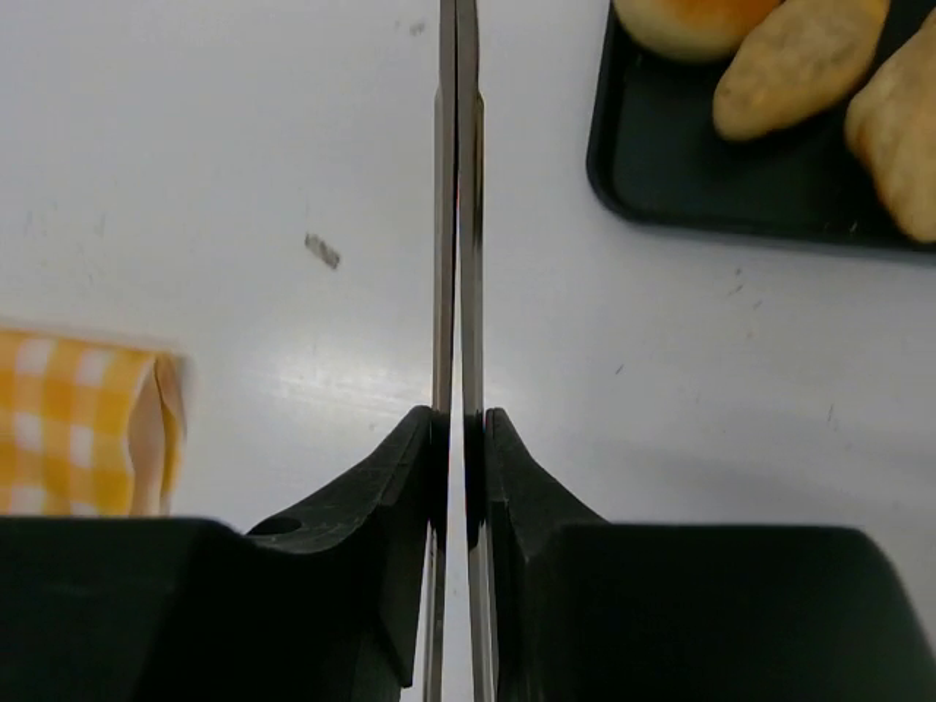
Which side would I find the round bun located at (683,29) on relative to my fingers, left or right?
right
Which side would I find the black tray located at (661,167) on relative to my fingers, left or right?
right
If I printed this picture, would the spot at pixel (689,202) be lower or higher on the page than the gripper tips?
higher
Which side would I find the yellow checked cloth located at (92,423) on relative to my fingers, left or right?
left
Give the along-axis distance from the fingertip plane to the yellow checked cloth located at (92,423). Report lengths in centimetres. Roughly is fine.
11 centimetres
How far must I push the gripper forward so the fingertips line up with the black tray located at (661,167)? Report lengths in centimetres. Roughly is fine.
23 centimetres
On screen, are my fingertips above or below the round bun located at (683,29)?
below
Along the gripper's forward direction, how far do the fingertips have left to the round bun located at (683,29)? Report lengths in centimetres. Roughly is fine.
26 centimetres
